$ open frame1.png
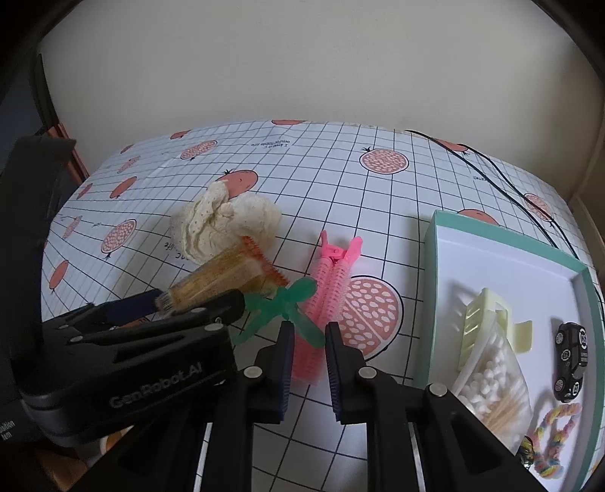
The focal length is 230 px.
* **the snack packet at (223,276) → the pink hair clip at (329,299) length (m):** 0.073
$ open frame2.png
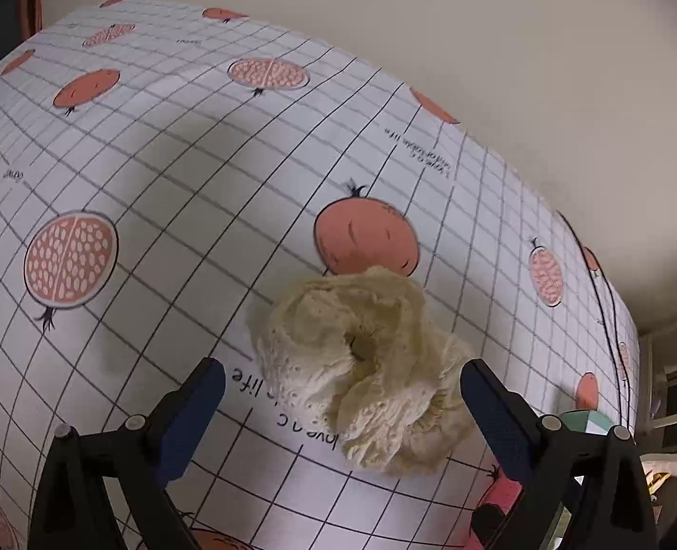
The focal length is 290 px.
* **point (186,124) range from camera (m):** 0.163
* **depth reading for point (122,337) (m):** 0.109
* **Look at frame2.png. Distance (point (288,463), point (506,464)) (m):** 0.095
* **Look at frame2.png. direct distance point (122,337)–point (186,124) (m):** 0.144
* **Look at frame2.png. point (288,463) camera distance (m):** 0.115
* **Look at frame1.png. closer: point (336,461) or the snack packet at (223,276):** point (336,461)
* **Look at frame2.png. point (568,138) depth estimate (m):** 0.244
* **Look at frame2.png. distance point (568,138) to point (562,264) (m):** 0.157
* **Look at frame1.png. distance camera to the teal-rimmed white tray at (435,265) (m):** 0.139
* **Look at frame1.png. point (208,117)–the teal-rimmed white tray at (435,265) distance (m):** 0.559
